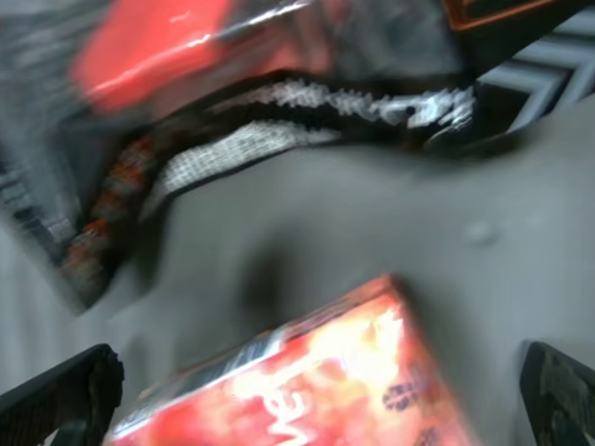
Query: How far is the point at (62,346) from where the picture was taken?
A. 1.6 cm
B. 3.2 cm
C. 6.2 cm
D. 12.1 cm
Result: D
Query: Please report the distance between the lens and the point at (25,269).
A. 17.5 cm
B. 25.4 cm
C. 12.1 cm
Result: C
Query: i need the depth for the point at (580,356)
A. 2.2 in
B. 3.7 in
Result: B
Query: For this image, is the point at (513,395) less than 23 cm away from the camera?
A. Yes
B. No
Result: A
